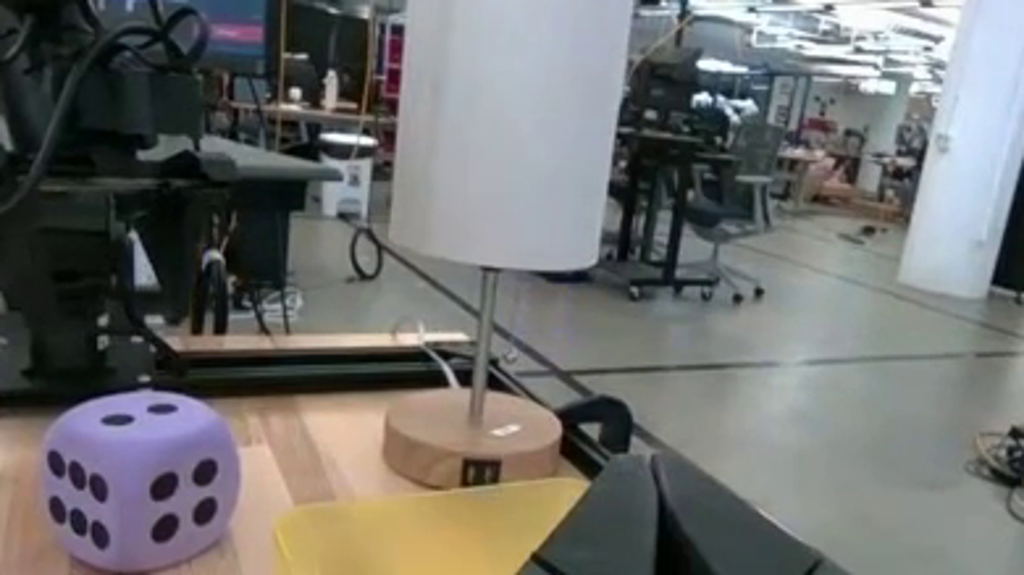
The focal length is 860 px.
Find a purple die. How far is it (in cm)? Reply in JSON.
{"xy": [137, 447], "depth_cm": 46.1}
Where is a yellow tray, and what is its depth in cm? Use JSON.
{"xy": [400, 563], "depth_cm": 46.5}
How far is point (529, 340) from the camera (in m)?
3.992
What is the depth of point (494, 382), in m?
0.820
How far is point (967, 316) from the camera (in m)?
5.293
